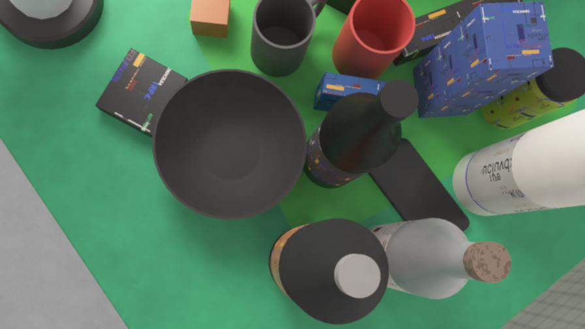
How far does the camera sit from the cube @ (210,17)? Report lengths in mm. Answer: 667 millimetres
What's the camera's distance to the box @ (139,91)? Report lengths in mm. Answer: 663 millimetres
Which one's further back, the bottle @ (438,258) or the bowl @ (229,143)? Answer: The bowl
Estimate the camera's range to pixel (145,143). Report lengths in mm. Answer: 682 millimetres
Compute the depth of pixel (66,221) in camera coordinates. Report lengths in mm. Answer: 658 millimetres
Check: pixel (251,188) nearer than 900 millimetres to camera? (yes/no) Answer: Yes
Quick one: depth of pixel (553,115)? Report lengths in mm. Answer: 747 millimetres
